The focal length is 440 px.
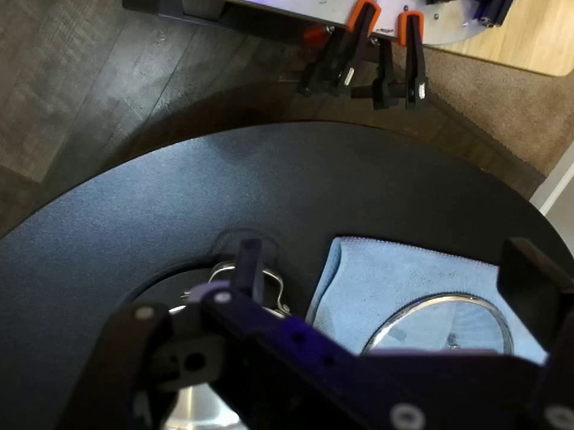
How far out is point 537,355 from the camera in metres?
0.68

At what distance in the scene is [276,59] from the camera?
1212mm

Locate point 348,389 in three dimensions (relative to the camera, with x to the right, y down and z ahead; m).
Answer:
(0.011, 0.030, 0.075)

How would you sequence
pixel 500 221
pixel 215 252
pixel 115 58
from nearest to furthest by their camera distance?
pixel 215 252 → pixel 500 221 → pixel 115 58

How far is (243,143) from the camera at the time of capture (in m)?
0.51

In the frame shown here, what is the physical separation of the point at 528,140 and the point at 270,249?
1.30 m

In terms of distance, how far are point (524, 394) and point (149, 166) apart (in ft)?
1.53

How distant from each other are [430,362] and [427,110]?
1.38 metres

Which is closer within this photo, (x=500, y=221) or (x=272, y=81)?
(x=500, y=221)

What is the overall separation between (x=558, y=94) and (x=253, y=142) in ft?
4.54

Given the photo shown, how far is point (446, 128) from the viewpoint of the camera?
1.40 meters

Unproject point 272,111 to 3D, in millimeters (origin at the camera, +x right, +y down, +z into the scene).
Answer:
(-42, -294, 1251)

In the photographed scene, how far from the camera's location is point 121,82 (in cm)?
113.8

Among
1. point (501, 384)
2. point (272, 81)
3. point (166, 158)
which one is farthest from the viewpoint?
point (272, 81)

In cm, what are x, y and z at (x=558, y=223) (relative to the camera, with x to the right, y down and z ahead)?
(92.9, 3.1, 147.2)

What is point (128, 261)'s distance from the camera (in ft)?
1.71

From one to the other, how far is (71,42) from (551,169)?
156.3cm

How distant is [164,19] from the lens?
1116 mm

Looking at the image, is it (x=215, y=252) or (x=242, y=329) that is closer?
(x=242, y=329)

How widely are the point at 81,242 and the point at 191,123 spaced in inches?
29.80

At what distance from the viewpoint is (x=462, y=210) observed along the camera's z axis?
58.9 cm

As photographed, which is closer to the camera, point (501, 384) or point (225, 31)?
point (501, 384)

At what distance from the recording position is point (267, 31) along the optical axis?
3.861 ft
